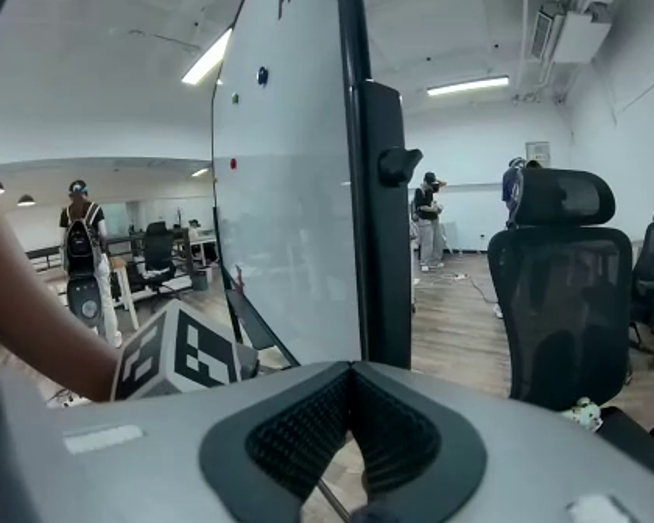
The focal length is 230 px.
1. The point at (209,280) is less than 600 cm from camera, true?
Yep.
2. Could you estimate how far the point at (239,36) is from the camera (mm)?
461 mm.
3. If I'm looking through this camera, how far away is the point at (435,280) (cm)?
311 cm.
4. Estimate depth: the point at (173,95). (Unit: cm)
287 cm.
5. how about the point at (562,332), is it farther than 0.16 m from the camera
Yep.
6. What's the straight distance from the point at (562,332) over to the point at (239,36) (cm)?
110 cm.
